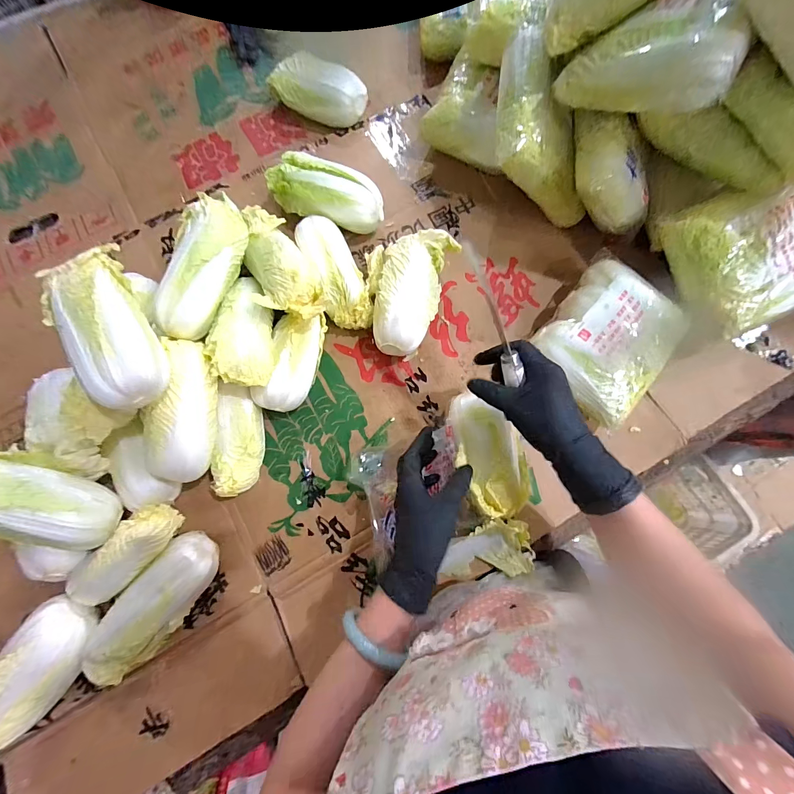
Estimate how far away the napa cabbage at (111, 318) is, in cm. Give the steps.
Edges: (70, 259), (137, 410)
Physical size ≈ 15.7 cm
Size in the image = sqrt((137 - 70)^2 + (410 - 259)^2) = 165 px
Focal length ≈ 350 px
Distance = focal length * physical size / size in the image = 350 * 15.7 / 165 = 33.3 cm
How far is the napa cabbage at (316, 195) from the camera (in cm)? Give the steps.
Edges: (264, 174), (384, 209)
Physical size ≈ 17.6 cm
Size in the image = sqrt((384 - 264)^2 + (209 - 174)^2) = 125 px
Distance = focal length * physical size / size in the image = 350 * 17.6 / 125 = 49.3 cm
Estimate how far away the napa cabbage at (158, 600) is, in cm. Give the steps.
Edges: (210, 539), (90, 682)
Physical size ≈ 21.1 cm
Size in the image = sqrt((210 - 90)^2 + (682 - 539)^2) = 187 px
Distance = focal length * physical size / size in the image = 350 * 21.1 / 187 = 39.5 cm
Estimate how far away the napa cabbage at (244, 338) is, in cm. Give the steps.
Edges: (244, 276), (245, 387)
Physical size ≈ 12.9 cm
Size in the image = sqrt((245 - 244)^2 + (387 - 276)^2) = 111 px
Distance = focal length * physical size / size in the image = 350 * 12.9 / 111 = 40.7 cm
